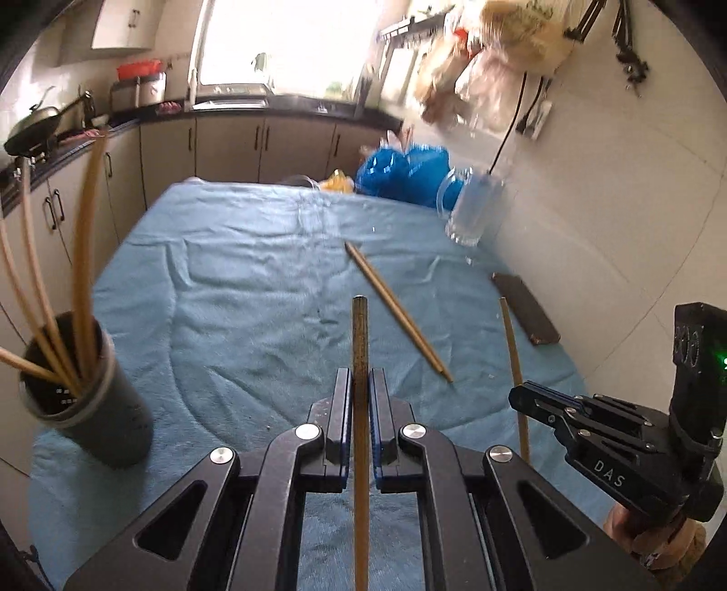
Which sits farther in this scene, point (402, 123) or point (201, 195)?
point (402, 123)

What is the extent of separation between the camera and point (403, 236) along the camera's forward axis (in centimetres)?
49.5

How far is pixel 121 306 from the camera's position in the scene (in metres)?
0.232

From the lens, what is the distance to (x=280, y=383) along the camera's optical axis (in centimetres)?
23.8

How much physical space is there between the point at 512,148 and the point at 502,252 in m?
0.299

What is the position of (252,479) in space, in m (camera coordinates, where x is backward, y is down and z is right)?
(-0.057, 0.045, -0.028)

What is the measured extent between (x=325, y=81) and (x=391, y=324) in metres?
1.910

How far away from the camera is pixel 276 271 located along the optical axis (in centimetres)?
34.3

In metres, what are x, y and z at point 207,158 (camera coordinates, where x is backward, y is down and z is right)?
(-1.161, -0.763, -0.803)

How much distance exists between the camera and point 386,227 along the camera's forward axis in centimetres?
50.5

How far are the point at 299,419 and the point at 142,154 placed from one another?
1654 millimetres

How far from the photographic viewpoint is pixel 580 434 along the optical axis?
0.324ft

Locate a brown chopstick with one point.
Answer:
[360,346]

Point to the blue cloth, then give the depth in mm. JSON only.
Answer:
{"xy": [236, 281], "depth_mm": 311}

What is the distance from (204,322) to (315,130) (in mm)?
1310

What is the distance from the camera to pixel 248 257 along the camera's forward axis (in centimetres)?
34.9

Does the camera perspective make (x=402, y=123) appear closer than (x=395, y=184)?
No

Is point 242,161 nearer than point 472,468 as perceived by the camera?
No

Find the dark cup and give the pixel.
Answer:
(91, 408)

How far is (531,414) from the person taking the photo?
0.148m
